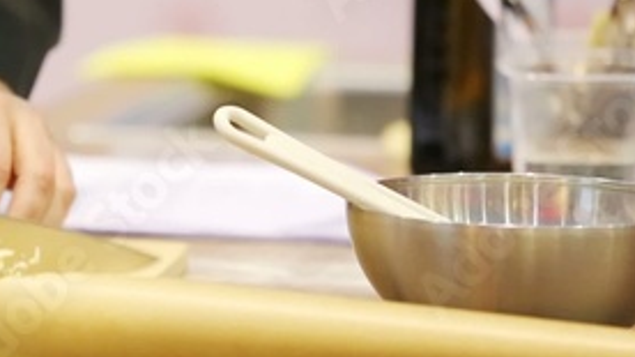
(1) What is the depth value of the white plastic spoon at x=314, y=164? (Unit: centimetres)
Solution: about 161.2 cm
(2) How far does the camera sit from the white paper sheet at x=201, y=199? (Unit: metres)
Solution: about 2.182 m
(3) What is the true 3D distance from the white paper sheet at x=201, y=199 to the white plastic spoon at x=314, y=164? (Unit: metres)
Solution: about 0.572 m
